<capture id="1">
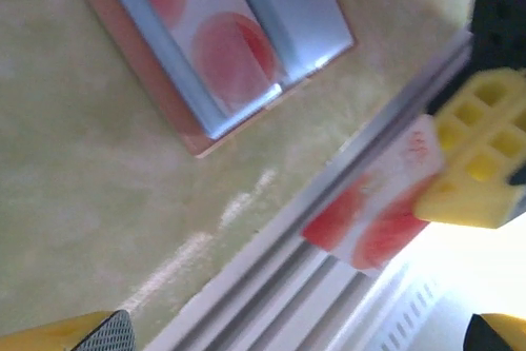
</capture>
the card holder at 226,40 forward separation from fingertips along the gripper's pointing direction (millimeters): 182
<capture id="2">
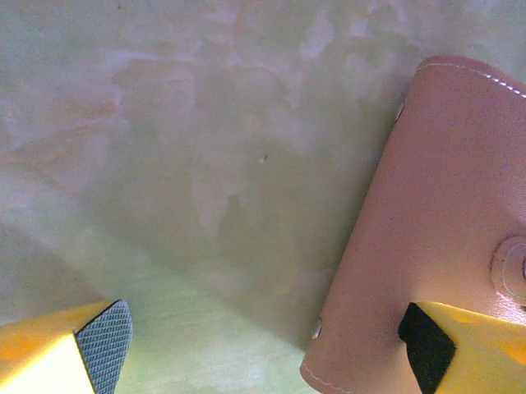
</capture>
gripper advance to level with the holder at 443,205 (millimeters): 15
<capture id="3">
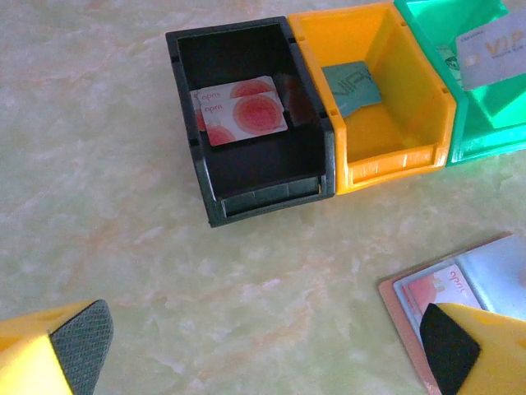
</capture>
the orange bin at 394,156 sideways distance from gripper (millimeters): right: 120
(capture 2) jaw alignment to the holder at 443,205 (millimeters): right: 53, then up: 23
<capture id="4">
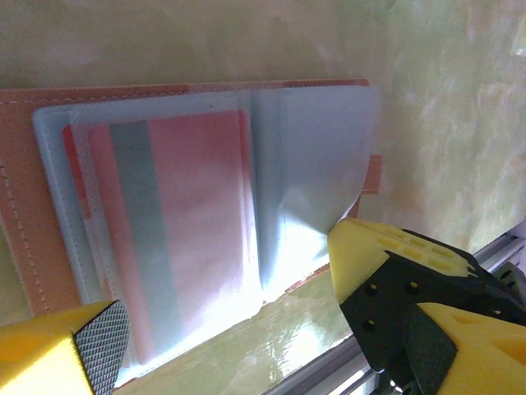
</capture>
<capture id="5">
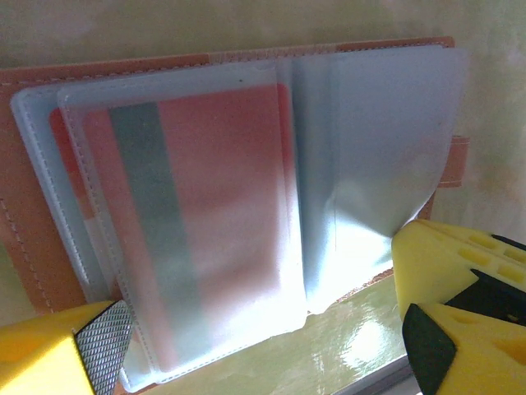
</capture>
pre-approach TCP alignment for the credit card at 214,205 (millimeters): left: 16, then up: 24
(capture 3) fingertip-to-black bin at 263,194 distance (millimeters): 195
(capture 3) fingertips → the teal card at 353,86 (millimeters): 344
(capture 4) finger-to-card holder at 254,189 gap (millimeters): 48
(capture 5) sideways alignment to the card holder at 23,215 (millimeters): left: 60
